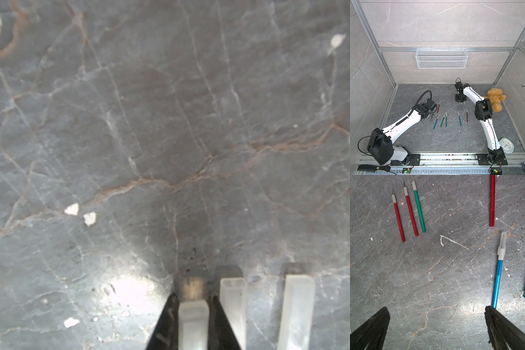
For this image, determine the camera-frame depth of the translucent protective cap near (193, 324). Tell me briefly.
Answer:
The depth is 3.2 in.
